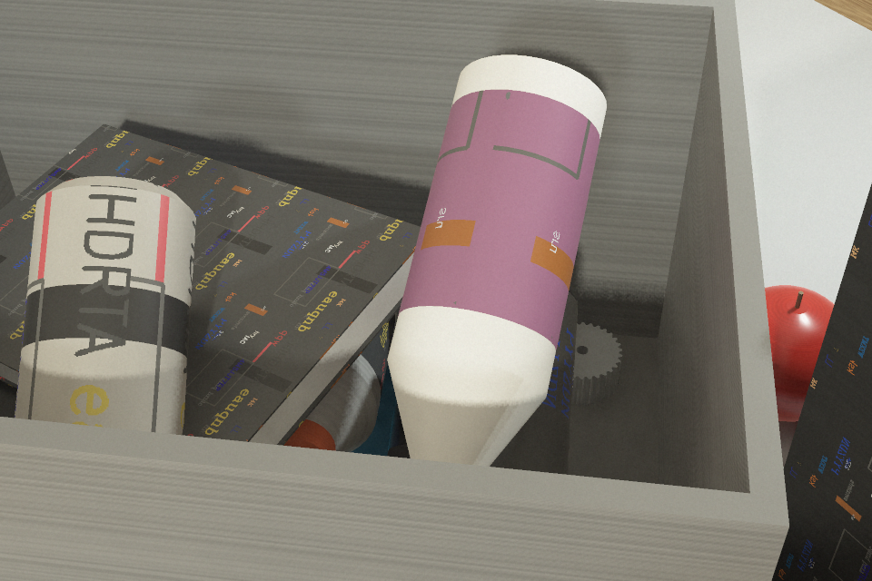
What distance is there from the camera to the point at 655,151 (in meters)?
0.59

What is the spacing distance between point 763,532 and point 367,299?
195 millimetres

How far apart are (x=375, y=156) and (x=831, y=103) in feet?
1.38

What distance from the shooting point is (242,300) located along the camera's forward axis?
1.547 ft

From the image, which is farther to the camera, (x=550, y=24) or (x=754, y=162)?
(x=754, y=162)

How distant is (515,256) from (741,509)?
128mm

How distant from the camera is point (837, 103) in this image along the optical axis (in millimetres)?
862

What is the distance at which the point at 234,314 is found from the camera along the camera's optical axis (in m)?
0.47

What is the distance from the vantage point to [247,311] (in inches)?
18.35

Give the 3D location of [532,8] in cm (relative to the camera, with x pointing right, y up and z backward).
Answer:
(4.6, 13.4, -54.1)

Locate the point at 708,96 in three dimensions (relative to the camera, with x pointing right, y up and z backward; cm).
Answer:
(12.3, 8.7, -51.4)

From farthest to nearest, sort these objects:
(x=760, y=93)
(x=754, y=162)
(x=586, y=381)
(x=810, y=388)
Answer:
(x=760, y=93)
(x=754, y=162)
(x=586, y=381)
(x=810, y=388)

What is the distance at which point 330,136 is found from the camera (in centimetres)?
60.8

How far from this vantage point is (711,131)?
0.49 metres

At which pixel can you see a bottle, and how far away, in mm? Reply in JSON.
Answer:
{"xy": [494, 257], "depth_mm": 406}

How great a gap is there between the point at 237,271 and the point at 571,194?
0.15m

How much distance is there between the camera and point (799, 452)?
1.598 ft

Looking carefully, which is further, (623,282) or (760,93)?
(760,93)
